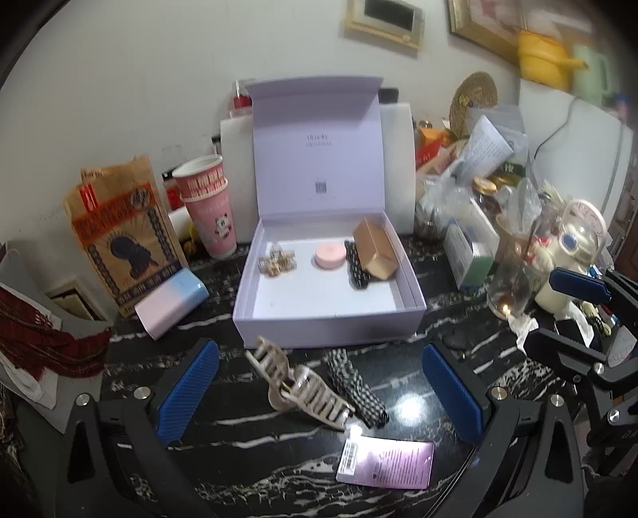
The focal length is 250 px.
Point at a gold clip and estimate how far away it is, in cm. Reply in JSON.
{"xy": [277, 261], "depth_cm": 38.4}
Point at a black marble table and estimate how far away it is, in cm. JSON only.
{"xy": [407, 367], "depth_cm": 26.6}
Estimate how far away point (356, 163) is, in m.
0.391
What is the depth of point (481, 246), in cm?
31.2
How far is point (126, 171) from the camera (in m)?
0.237
